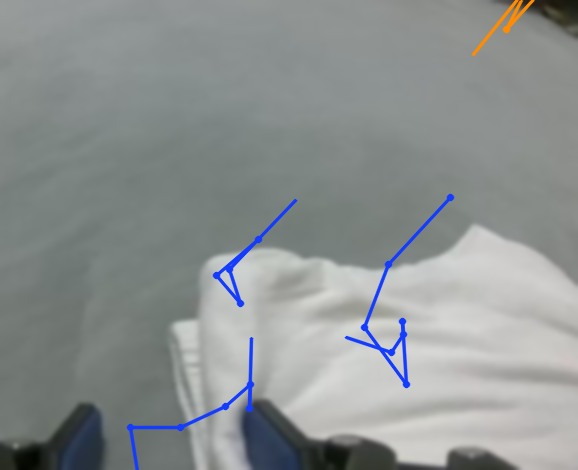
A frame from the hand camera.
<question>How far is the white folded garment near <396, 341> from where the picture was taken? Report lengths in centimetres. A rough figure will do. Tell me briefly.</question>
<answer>18 centimetres or so.</answer>
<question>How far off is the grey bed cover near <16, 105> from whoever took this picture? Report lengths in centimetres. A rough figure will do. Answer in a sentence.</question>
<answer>The grey bed cover near <16, 105> sits about 29 centimetres away.</answer>
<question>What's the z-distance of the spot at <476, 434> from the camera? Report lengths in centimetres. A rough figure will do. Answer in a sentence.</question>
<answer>Its depth is about 16 centimetres.</answer>
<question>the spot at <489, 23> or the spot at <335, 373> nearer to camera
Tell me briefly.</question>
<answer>Should be the spot at <335, 373>.</answer>
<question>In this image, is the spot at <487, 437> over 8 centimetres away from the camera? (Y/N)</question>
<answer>Y</answer>
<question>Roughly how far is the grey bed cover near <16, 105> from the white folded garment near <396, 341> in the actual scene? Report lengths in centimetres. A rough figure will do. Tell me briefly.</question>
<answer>About 25 centimetres, straight-line.</answer>
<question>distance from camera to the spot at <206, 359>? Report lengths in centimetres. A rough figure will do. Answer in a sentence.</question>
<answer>The camera is 16 centimetres from the spot at <206, 359>.</answer>
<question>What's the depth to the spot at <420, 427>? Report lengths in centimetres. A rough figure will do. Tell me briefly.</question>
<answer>Roughly 16 centimetres.</answer>
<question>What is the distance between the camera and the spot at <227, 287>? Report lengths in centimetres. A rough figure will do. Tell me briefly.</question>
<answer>Around 18 centimetres.</answer>
